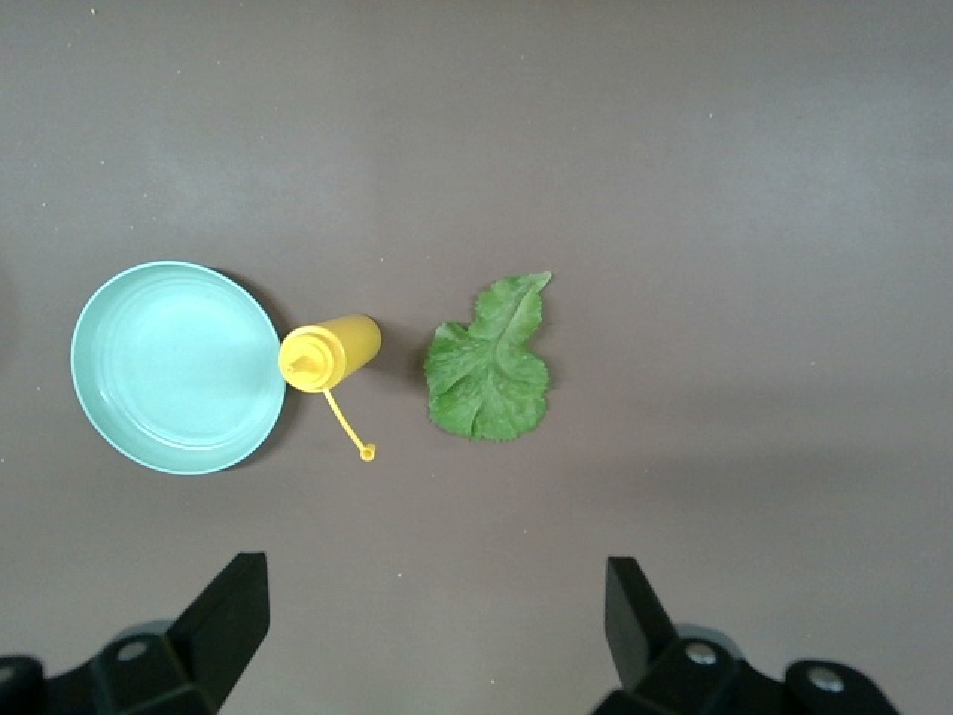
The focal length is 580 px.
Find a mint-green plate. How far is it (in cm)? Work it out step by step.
Position in the image: (176, 376)
Endpoints: (162, 263), (192, 473)
Apparent size = sqrt((192 - 162)**2 + (473 - 263)**2) = 212 px
Physical size ~ 19.7 cm
Depth = focal length * physical size / apparent size = 580 * 19.7 / 212 = 53.9 cm
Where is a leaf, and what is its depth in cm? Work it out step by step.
Position in the image: (487, 383)
Endpoints: (485, 438), (489, 289)
Apparent size = sqrt((489 - 485)**2 + (438 - 289)**2) = 149 px
Physical size ~ 14.0 cm
Depth = focal length * physical size / apparent size = 580 * 14.0 / 149 = 54.5 cm
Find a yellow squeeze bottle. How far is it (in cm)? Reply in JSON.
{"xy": [322, 353], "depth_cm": 38.9}
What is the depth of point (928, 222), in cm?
50.8
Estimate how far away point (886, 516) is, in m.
0.55
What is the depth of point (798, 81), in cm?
49.2
